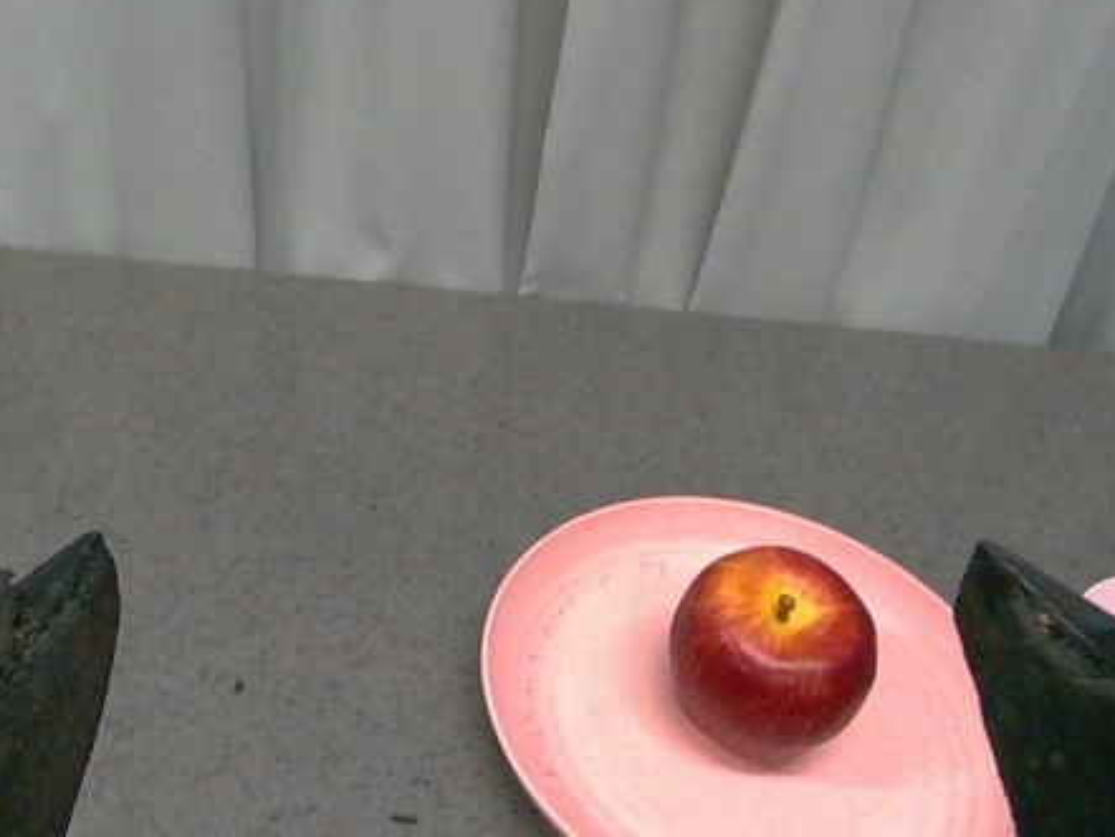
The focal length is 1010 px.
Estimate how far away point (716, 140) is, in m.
0.689
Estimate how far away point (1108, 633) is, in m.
0.083
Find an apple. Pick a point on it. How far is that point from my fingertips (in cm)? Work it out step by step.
Where the fingertips would meet: at (538, 570), depth ≈ 10.2 cm
Apple: at (772, 635), depth ≈ 38.6 cm
Forward = object depth - fingertip depth = 38.6 - 10.2 = 28.4 cm
Right of the fingertips ≈ 11.9 cm
Down from the fingertips ≈ 7.7 cm
Distance = √(forward² + right² + down²) = √(28.4² + 11.9² + 7.7²) = 31.7 cm
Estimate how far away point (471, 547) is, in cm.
52.4
